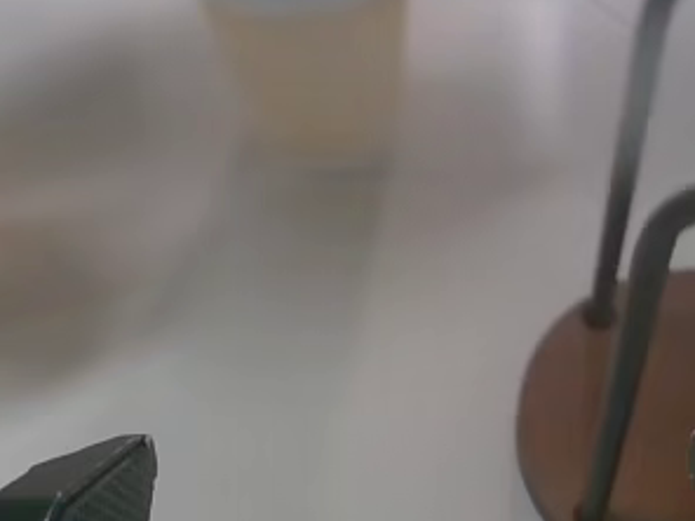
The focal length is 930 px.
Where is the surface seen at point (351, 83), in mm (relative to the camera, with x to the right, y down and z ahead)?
(1, -55, 302)

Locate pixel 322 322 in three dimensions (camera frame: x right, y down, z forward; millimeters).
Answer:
(-8, 19, 283)

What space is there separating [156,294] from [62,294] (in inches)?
1.24

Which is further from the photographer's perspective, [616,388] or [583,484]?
[583,484]

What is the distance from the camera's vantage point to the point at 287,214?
12.41 inches

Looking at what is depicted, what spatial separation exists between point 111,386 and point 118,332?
0.020m

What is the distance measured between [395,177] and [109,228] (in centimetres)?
9.9

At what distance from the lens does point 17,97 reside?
0.366 meters

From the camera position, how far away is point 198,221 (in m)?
0.317

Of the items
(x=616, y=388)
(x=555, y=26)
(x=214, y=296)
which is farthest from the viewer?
(x=555, y=26)

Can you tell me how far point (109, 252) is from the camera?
31.1 centimetres

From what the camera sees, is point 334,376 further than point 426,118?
No

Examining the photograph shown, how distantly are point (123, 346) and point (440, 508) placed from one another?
11.1cm

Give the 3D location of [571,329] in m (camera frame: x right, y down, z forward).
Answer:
(0.064, 0.020, 0.266)

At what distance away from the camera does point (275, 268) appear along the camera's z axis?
300mm

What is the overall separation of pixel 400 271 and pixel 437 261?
0.48 inches

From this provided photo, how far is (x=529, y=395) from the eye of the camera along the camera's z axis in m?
0.254

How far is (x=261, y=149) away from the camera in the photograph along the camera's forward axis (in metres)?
0.338

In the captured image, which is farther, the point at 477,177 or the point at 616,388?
the point at 477,177

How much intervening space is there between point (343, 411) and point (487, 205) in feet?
0.300

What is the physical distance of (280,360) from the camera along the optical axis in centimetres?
27.5

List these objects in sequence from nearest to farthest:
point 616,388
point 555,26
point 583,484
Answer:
1. point 616,388
2. point 583,484
3. point 555,26

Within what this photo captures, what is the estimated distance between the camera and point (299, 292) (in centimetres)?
29.2
